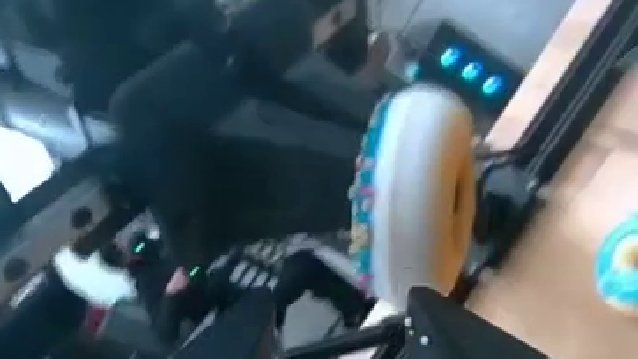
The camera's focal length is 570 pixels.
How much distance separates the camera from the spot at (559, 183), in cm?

approximately 61 centimeters

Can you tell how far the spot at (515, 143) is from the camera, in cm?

approximately 72 centimeters

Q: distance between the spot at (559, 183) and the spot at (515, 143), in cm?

approximately 12 centimeters

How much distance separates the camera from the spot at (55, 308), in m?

approximately 0.16 meters

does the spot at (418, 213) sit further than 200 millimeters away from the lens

no

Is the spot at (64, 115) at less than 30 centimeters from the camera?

yes

